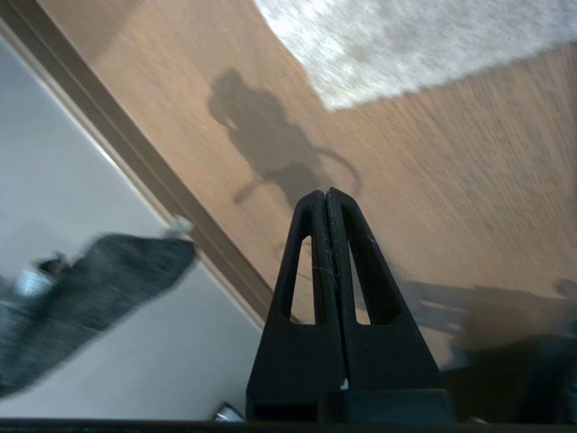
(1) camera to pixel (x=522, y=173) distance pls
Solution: 30.5 centimetres.
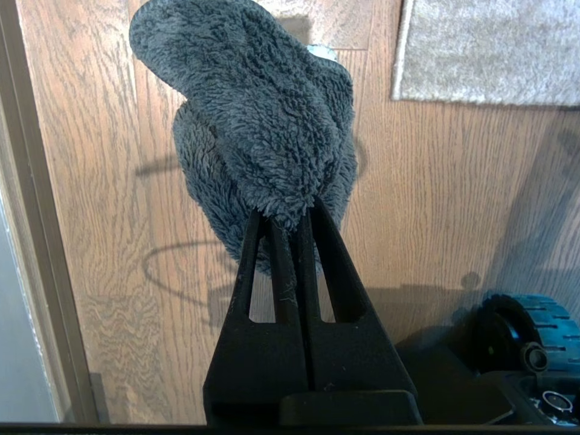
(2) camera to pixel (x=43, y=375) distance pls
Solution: 47.4 centimetres.
